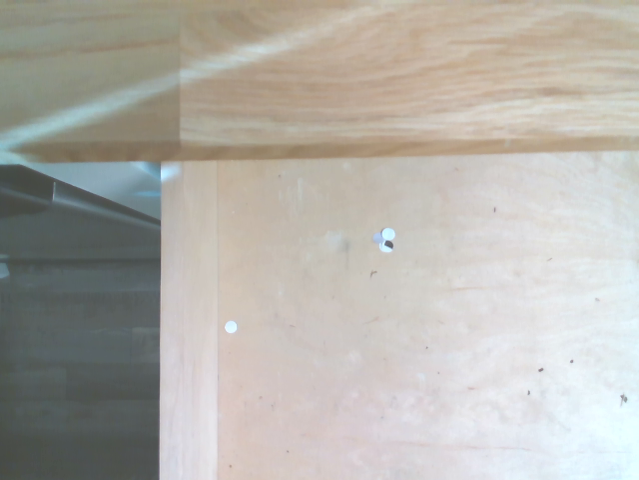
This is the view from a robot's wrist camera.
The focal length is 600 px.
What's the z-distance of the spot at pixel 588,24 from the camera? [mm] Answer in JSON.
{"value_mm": 219}

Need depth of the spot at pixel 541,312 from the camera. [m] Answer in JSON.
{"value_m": 0.398}

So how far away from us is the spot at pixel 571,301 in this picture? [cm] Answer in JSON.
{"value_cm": 39.8}

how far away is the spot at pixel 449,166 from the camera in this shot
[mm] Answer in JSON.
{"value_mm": 404}

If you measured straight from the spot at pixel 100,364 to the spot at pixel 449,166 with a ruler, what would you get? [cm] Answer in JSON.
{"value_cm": 130.5}

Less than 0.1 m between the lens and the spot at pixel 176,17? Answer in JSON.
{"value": false}

